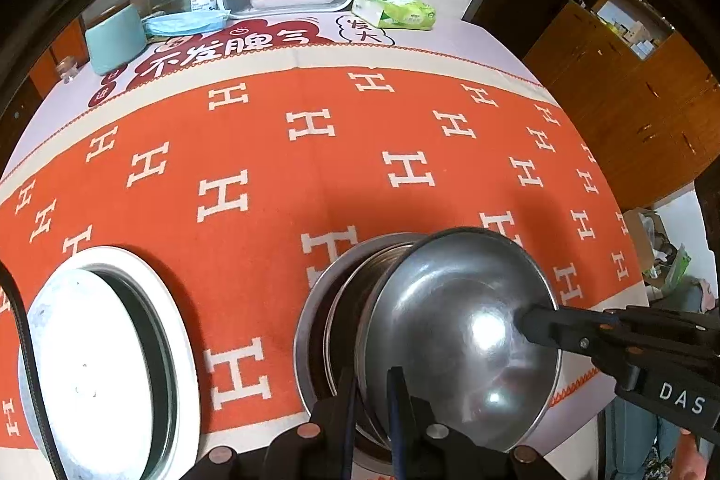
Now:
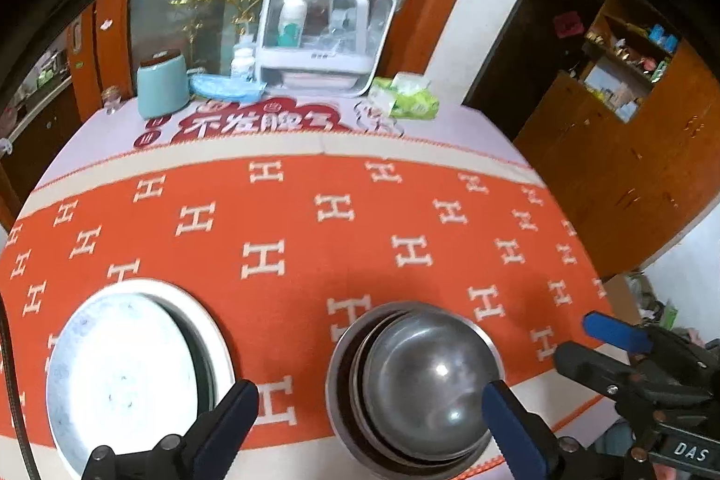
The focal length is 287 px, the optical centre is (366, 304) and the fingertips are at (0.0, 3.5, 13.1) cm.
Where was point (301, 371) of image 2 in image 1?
[272, 330]
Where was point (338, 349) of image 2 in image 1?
[313, 295]
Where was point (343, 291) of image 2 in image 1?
[321, 223]
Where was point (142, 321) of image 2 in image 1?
[90, 299]
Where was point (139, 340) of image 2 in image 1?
[93, 320]
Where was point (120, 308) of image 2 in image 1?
[70, 288]
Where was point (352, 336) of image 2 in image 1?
[332, 278]
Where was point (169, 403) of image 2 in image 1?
[128, 388]
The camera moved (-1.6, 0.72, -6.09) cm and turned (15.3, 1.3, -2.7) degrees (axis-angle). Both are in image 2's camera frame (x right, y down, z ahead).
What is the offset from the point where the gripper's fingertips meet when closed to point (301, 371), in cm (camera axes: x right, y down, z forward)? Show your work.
Match in image 1: (272, 330)
Lens distortion: small
Corrected for the turn = (272, 330) rotated by (-15.3, -1.3, 2.7) degrees = (256, 407)
Disparity in x = 256 - 301 = -45 px
Pixels from centre = 256 - 366 = -110 px
Depth = (focal length × move right - pixels from centre × move ahead) / disparity = (287 × (-1.6) - (-110) × (-6.09)) / (-45) = (-459.2 - 669.9) / (-45) = -1129.1 / (-45) = 25.1 cm
Right of the camera ≈ -6.0 cm
Down from the camera ≈ 6.1 cm
Offset = (right, down, depth) - fingertips = (-6.0, 6.1, 25.1) - (0.0, 3.5, 13.1) = (-6.0, 2.6, 12.0) cm
Would closing now pinch that exact spot? no
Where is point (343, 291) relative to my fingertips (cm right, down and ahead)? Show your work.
Match in image 1: (321, 223)
Lens distortion: small
Corrected for the turn = (321, 223) rotated by (-15.3, -1.3, 2.7) degrees = (318, 299)
Disparity in x = 318 - 343 = -25 px
Pixels from centre = 318 - 366 = -48 px
Depth = (focal length × move right - pixels from centre × move ahead) / disparity = (287 × (-1.6) - (-48) × (-6.09)) / (-25) = (-459.2 - 292.32) / (-25) = -751.52 / (-25) = 30.1 cm
Right of the camera = (x - centre x) × depth / focal length = (343 - 366) × 30.1 / 287 = -2.4 cm
Down from the camera = (y - centre y) × depth / focal length = (291 - 304) × 30.1 / 287 = -1.4 cm
Offset = (right, down, depth) - fingertips = (-2.4, -1.4, 30.1) - (0.0, 3.5, 13.1) = (-2.4, -4.9, 17.0) cm
Would closing now pinch that exact spot? no
